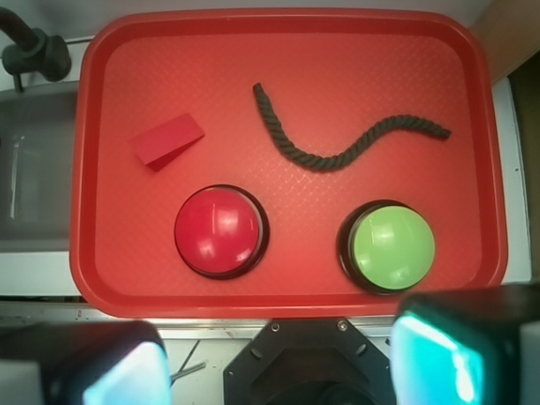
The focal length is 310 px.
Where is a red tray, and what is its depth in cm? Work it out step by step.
Location: (280, 56)
Opposite edges: (74, 163), (499, 163)
Apparent size = 499 - 74 = 425 px
Actual size ≈ 40.9 cm
Depth = focal length × actual size / apparent size = 310 × 40.9 / 425 = 29.8 cm
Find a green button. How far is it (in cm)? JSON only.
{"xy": [392, 246], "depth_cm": 26.5}
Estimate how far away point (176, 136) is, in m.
0.295
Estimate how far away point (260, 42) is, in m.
0.312
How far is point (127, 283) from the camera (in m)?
0.292
